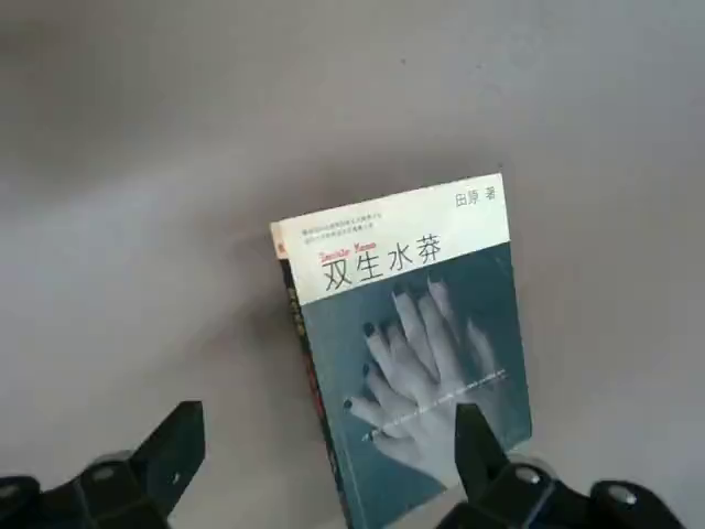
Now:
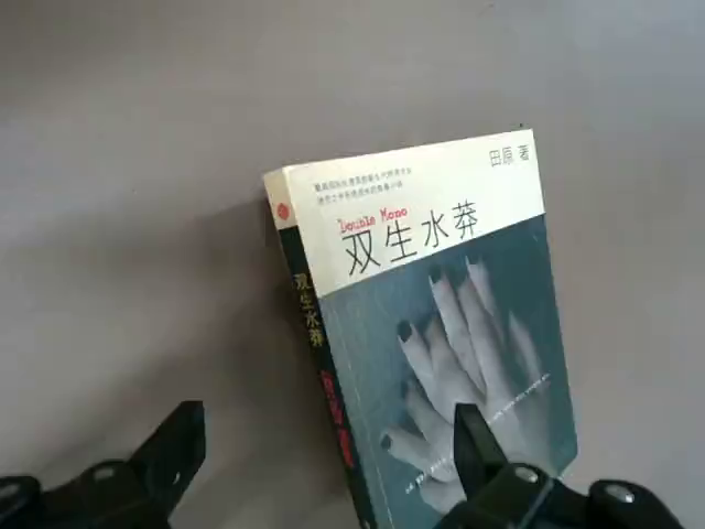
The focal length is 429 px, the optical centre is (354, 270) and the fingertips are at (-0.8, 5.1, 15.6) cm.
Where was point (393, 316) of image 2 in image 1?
[360, 319]
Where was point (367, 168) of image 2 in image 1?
[345, 215]
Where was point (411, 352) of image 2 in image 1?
[373, 344]
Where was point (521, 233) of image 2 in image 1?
[484, 257]
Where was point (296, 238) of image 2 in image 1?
[288, 266]
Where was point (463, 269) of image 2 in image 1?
[424, 286]
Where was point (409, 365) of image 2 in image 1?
[370, 353]
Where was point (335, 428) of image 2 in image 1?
[313, 390]
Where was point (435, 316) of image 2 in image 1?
[396, 320]
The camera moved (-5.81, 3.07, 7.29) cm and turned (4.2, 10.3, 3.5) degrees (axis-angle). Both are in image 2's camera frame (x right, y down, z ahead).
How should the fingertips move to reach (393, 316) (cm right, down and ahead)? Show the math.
Same point in image 1: (360, 319)
Lens distortion: small
Without the rotation = (360, 319) rotated by (-4.2, -10.3, -3.5) degrees = (286, 354)
Disparity in x = 286 - 393 = -107 px
Pixels from centre = 286 - 354 = -68 px
Depth = (focal length * move right - pixels from centre * move ahead) / disparity = (429 * (-5.81) - (-68) * 7.29) / (-107) = (-2492.49 - (-495.72)) / (-107) = -1996.77 / (-107) = 18.7 cm
Right of the camera = (x - centre x) * depth / focal length = (393 - 354) * 18.7 / 429 = 1.7 cm
Down from the camera = (y - centre y) * depth / focal length = (316 - 270) * 18.7 / 429 = 2.0 cm
From the fingertips = (right, down, depth) - fingertips = (1.7, 2.0, 18.7) - (-0.8, 5.1, 15.6) = (2.5, -3.1, 3.1) cm
Between the fingers? no
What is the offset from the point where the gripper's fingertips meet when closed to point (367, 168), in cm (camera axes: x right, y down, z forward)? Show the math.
Same point in image 1: (345, 215)
Lens distortion: small
Without the rotation = (345, 215) rotated by (-4.2, -10.3, -3.5) degrees = (265, 249)
Disparity in x = 265 - 367 = -102 px
Pixels from centre = 265 - 354 = -89 px
Depth = (focal length * move right - pixels from centre * move ahead) / disparity = (429 * (-5.81) - (-89) * 7.29) / (-102) = (-2492.49 - (-648.81)) / (-102) = -1843.68 / (-102) = 18.1 cm
Right of the camera = (x - centre x) * depth / focal length = (367 - 354) * 18.1 / 429 = 0.5 cm
Down from the camera = (y - centre y) * depth / focal length = (168 - 270) * 18.1 / 429 = -4.3 cm
From the fingertips = (right, down, depth) - fingertips = (0.5, -4.3, 18.1) - (-0.8, 5.1, 15.6) = (1.3, -9.4, 2.5) cm
Between the fingers? no
